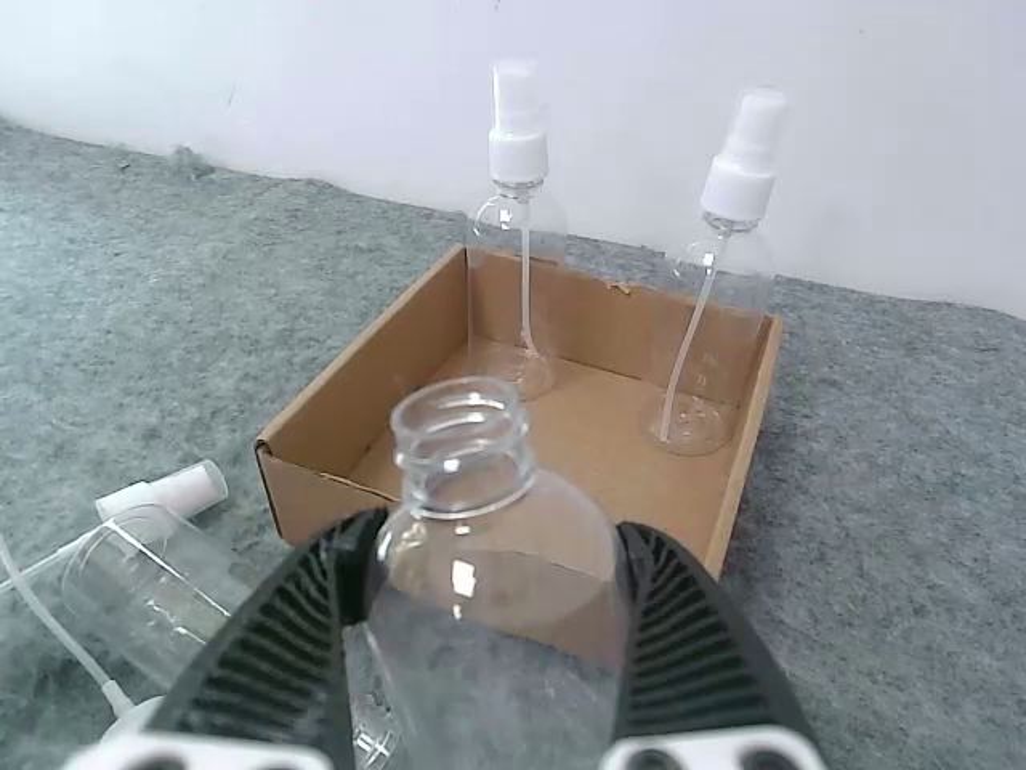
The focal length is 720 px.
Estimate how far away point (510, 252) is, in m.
0.303
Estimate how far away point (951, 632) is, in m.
0.238
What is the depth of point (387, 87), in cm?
44.0
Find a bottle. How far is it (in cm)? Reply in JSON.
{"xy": [717, 276], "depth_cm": 26.4}
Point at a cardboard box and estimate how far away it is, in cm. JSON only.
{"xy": [326, 449], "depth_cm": 27.1}
